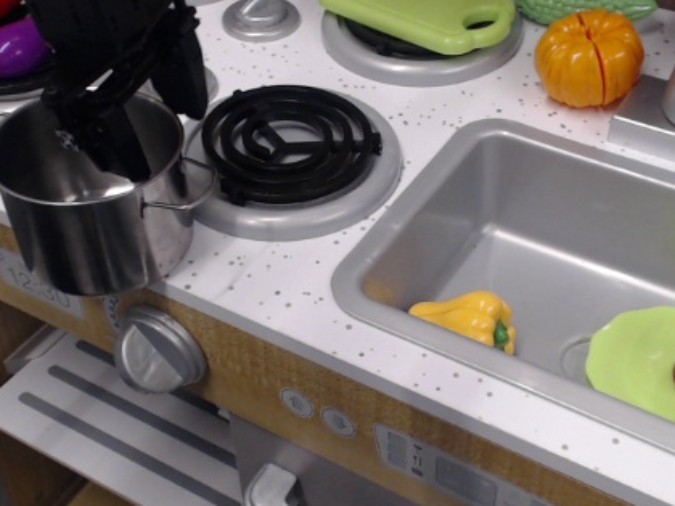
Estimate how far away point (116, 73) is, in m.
0.464
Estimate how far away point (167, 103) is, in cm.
51.8
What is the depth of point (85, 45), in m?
0.447
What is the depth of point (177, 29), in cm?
47.7
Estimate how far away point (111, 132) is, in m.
0.448
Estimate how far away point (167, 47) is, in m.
0.483
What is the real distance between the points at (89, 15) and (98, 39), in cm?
1.3
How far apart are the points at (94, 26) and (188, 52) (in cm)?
5.9
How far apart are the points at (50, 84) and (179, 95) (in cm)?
8.6
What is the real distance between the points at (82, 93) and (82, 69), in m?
0.012
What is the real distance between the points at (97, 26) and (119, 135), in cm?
5.0
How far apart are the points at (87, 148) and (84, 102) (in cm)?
3.5
